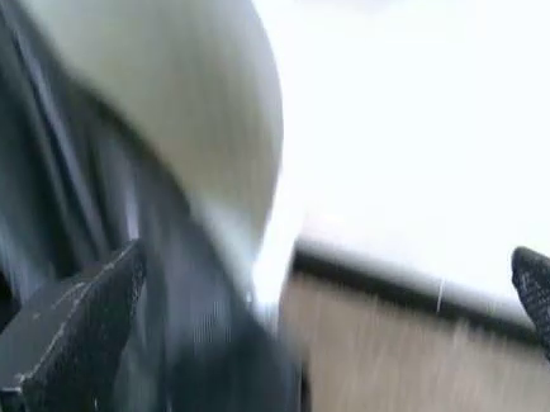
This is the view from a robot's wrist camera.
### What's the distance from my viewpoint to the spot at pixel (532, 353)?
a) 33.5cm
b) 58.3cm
b

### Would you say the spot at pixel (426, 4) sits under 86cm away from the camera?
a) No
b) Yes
b

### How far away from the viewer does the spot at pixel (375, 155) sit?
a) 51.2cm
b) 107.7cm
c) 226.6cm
a

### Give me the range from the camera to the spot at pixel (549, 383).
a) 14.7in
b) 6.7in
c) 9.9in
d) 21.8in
d

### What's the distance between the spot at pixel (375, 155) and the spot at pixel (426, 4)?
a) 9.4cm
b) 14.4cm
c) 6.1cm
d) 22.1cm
b

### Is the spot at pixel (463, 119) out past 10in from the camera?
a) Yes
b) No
a

